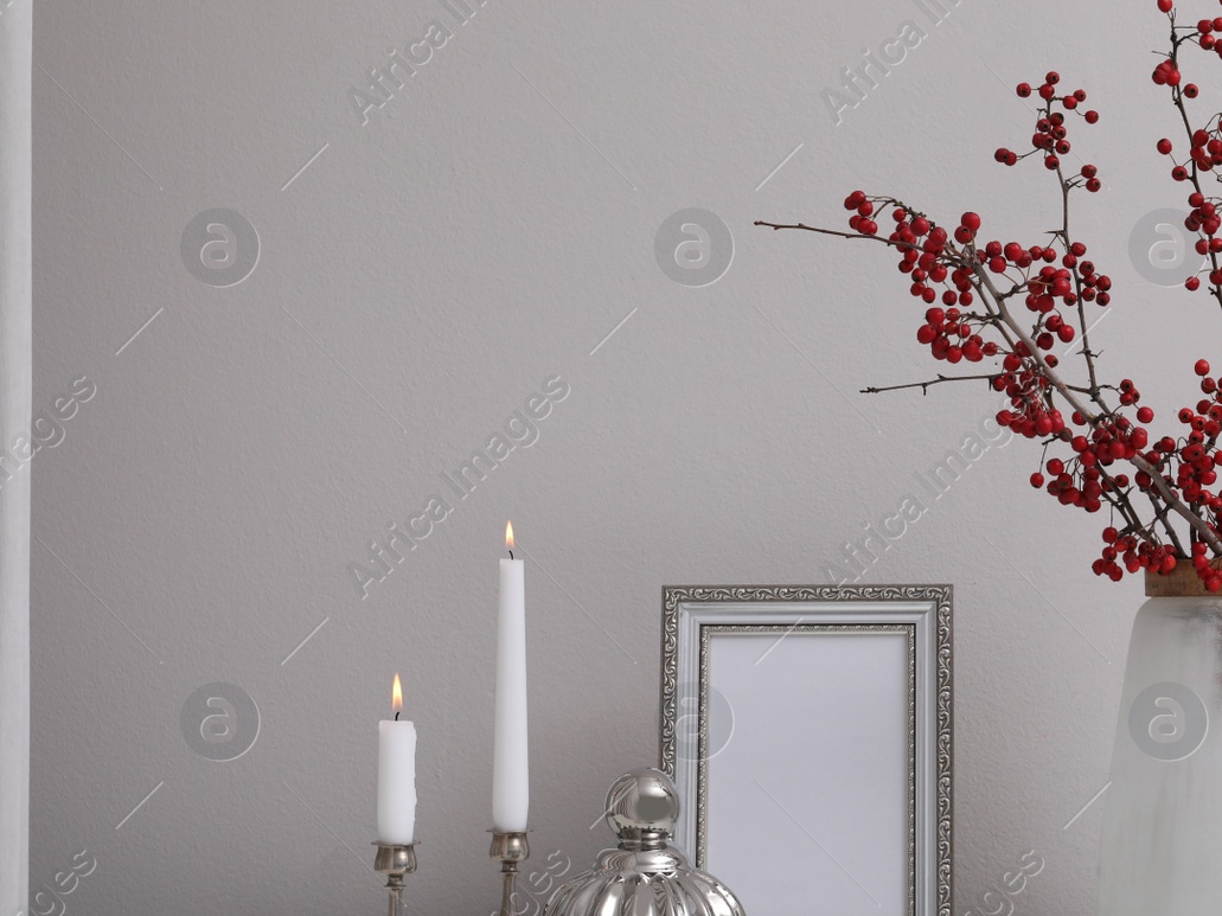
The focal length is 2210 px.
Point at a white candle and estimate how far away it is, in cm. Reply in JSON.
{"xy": [510, 703], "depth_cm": 142.2}
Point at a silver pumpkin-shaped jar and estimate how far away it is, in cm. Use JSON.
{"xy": [643, 914], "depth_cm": 134.6}
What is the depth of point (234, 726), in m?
1.597
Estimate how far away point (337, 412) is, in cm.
161.0
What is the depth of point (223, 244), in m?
1.617
